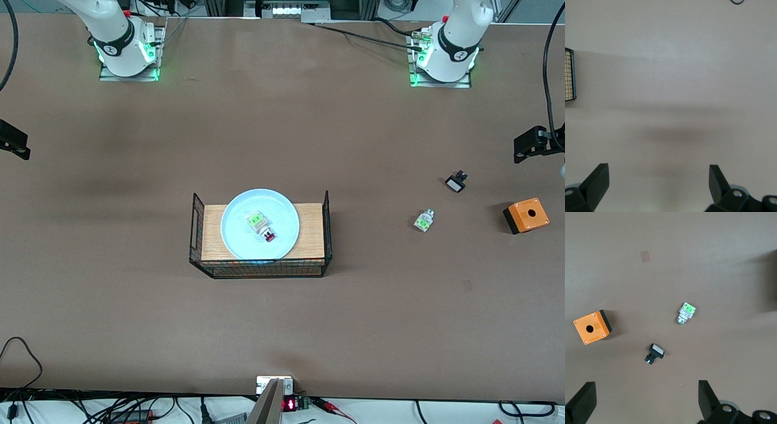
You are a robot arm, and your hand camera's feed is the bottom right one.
Distance from the spot at pixel 582,233 to the green push button located at 685,313, in centimetres?
38.0
The spot at pixel 613,353 from the spot at pixel 566,401, distance, in centimetres?
25.7
Which is closer: the spot at pixel 582,233, the spot at pixel 566,401?
spot at pixel 582,233
